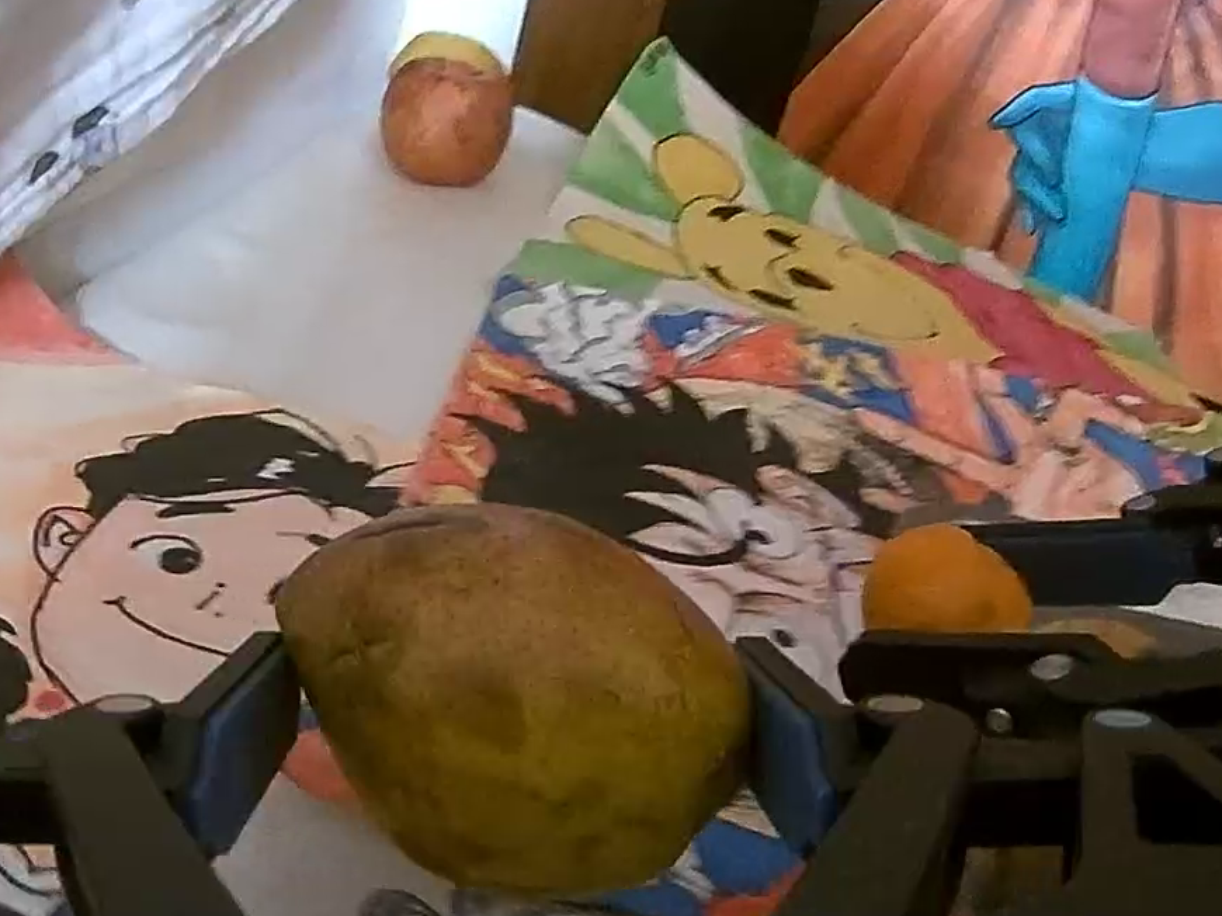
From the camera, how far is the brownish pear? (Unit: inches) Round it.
Approximately 4 inches.
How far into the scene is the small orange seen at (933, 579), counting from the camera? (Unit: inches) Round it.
Approximately 8 inches.
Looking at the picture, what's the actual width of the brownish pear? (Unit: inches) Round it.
Approximately 2 inches.
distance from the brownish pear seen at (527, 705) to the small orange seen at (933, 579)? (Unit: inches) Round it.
Approximately 4 inches.
